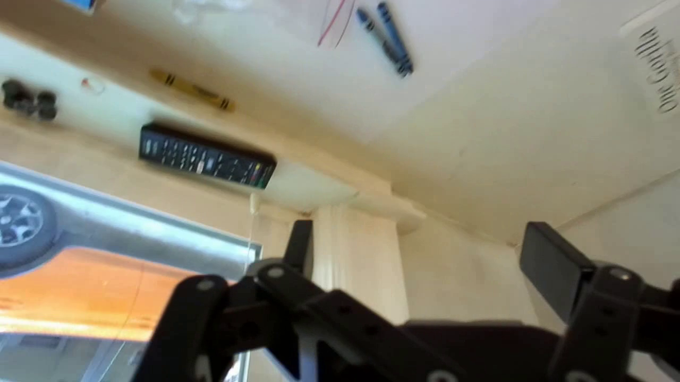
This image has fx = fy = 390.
Input: Not the pixel distance, the real one: how far is the remote near (x=206, y=158) from the sill near (x=311, y=183)? (Unit: m)
Output: roughly 0.122 m
Input: Measure the remote for me, longest side. (Unit: m)
Output: roughly 0.133 m
Input: nearer the camera? the remote or the sill
Output: the remote
